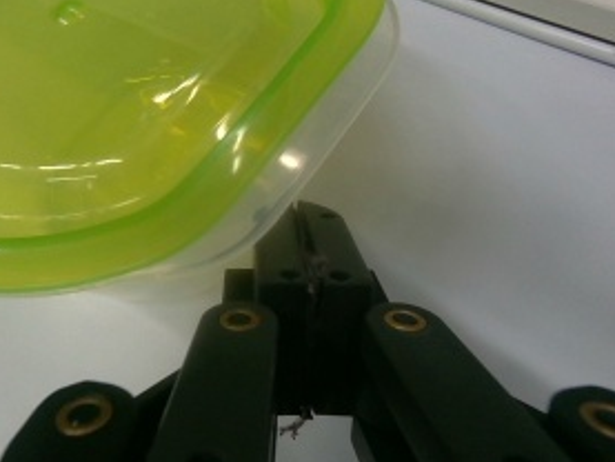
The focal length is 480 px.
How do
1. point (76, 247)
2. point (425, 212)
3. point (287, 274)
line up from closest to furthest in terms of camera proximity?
point (287, 274), point (76, 247), point (425, 212)

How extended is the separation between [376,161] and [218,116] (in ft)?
0.146

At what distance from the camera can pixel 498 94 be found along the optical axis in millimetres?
142

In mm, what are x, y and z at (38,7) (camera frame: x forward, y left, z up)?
(163, 98, 82)

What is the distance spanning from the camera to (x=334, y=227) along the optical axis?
95mm

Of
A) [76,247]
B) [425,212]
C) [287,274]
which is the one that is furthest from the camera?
[425,212]

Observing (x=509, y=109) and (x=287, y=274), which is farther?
(x=509, y=109)

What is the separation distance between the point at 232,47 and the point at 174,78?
2.0 centimetres

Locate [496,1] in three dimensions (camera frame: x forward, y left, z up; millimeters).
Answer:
(146, -54, 67)

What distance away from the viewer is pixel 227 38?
0.486 ft

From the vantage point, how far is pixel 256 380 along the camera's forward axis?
0.197 feet

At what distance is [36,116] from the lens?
137 mm

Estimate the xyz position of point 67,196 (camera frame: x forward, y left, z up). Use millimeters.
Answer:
(116, 61, 9)

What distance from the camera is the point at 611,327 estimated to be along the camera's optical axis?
0.377 ft

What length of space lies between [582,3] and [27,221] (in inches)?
6.11

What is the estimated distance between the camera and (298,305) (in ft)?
0.258

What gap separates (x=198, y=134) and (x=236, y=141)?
0.014 meters

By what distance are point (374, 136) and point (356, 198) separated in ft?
0.067

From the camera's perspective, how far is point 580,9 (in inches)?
5.37

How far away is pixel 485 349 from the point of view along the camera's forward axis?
0.114m

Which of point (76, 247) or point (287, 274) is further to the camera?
point (76, 247)

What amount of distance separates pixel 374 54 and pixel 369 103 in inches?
0.58

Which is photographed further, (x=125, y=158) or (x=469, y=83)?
(x=469, y=83)
